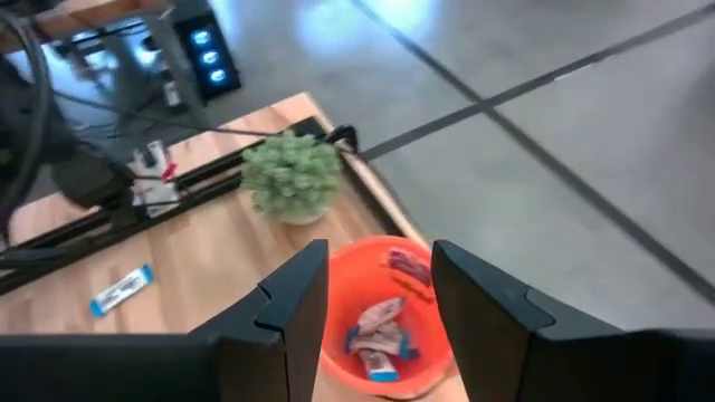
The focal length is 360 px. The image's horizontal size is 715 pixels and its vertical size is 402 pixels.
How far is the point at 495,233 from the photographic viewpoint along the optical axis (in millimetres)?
1536

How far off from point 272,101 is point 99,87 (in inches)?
41.72

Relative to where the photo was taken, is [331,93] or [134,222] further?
[331,93]

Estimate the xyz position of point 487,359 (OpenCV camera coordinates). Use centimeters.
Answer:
(2.7, 3.3, 7.3)

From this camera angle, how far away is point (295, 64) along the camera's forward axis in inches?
97.96

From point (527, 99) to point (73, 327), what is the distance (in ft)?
7.198

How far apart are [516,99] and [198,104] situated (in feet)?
5.574

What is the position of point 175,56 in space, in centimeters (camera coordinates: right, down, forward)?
(-75.8, -59.9, 152.7)

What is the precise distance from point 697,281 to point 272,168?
166.3cm

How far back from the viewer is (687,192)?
158.3 cm

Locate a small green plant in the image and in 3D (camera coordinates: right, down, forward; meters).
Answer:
[293, 175], at (-0.088, -0.032, 0.519)

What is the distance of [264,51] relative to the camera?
8.593 ft

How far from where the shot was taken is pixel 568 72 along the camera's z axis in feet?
7.130

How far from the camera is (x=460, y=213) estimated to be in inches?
63.36

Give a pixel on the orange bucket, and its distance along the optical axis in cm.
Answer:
(380,325), 46.3 cm

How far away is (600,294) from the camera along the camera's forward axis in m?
1.347

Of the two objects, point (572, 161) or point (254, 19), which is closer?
point (572, 161)

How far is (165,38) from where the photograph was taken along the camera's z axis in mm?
1449

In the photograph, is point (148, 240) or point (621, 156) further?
point (621, 156)
